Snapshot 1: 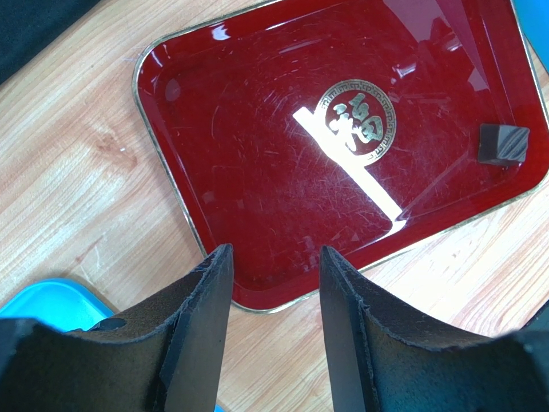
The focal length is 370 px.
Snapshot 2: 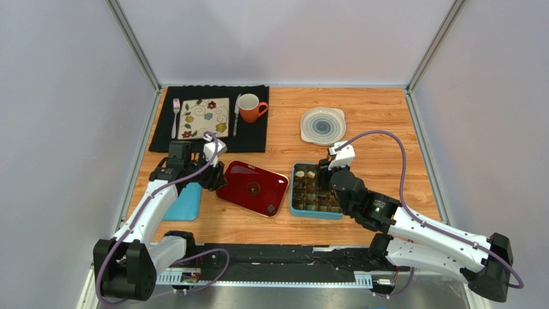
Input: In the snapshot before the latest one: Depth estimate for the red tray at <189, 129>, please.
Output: About 224 mm
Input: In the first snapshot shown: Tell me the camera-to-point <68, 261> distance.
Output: About 220 mm
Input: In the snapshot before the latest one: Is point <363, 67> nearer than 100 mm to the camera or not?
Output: No
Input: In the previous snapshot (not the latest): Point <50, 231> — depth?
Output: About 217 mm
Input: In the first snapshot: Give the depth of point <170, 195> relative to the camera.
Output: About 227 mm
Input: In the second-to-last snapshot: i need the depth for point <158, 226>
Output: About 227 mm
